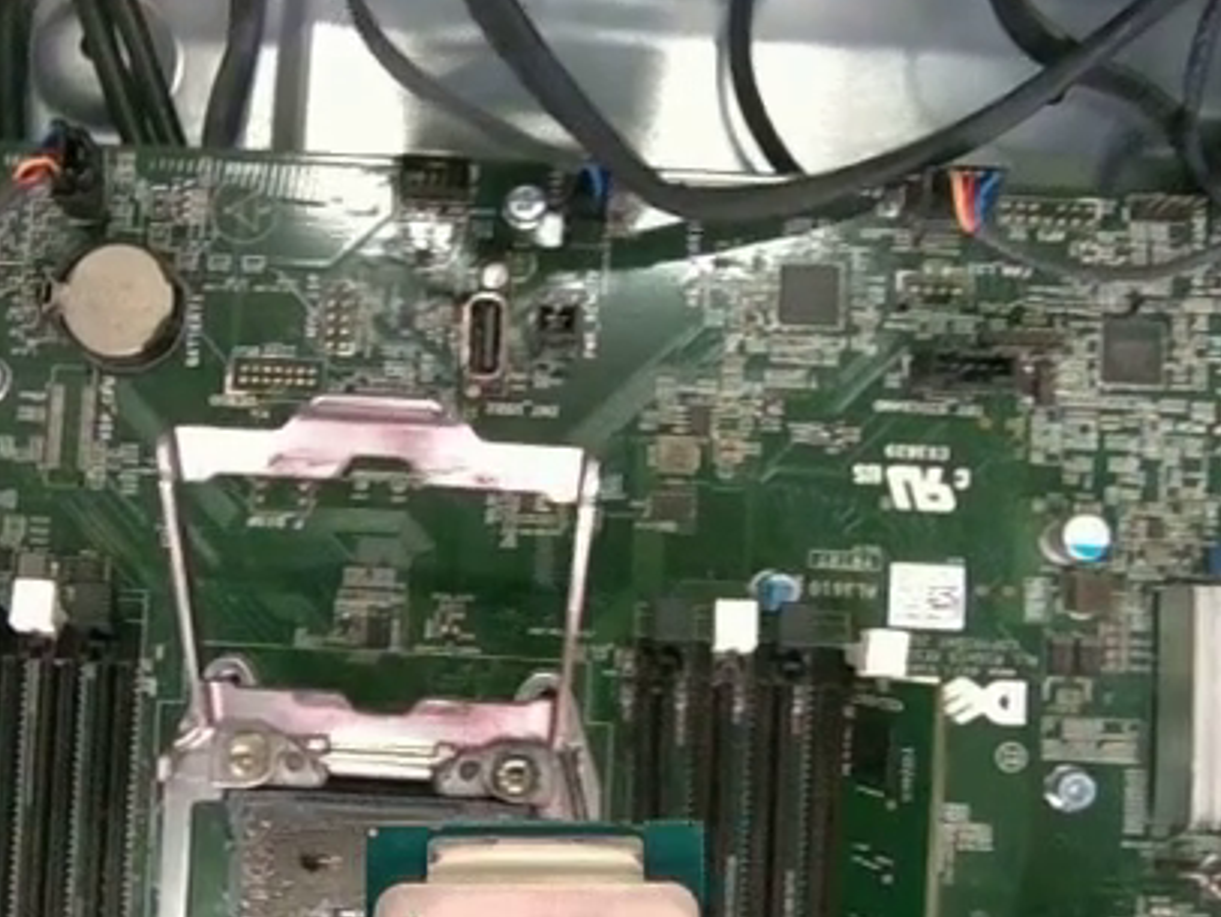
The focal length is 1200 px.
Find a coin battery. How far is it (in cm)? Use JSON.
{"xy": [124, 290], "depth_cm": 20.8}
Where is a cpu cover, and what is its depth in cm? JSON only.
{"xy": [386, 449], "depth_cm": 20.9}
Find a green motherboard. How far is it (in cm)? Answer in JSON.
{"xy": [957, 416], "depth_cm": 21.2}
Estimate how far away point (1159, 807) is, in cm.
20.6
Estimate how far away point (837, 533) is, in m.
0.211
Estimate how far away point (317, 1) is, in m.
0.231
